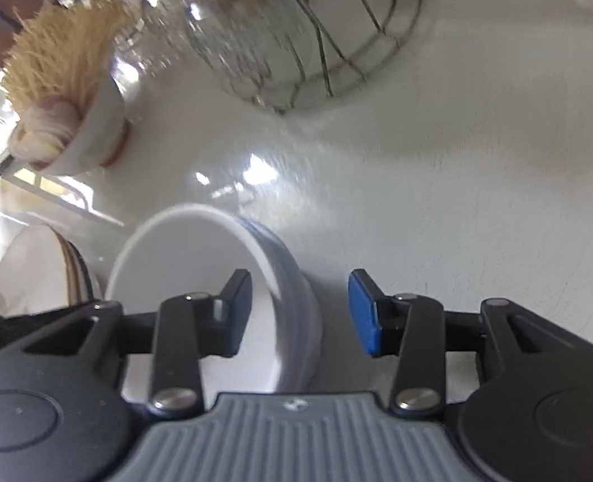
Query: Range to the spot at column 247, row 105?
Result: 11.5 in
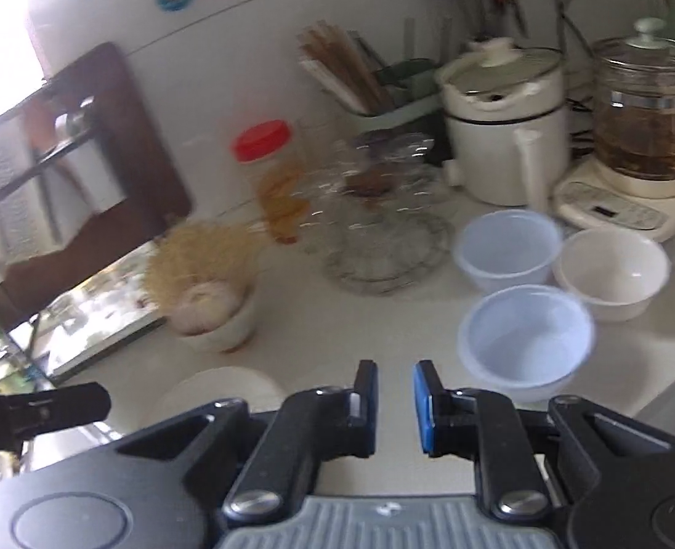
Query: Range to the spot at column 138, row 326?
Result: 24.3 in
